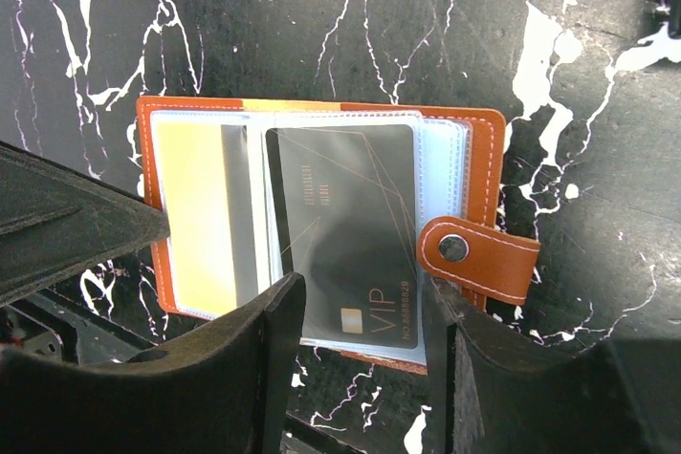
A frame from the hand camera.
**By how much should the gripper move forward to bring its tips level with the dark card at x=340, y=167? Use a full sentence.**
The forward distance from the fingertips along the gripper's pointing direction to the dark card at x=340, y=167 is 30 mm.

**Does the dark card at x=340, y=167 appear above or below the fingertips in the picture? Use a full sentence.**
In the picture, the dark card at x=340, y=167 is above the fingertips.

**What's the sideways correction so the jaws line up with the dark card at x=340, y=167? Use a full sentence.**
Lining my fingers up with the dark card at x=340, y=167 takes a sideways move of 6 mm left.

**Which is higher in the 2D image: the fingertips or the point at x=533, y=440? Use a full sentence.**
In the 2D image, the fingertips appear higher than the point at x=533, y=440.

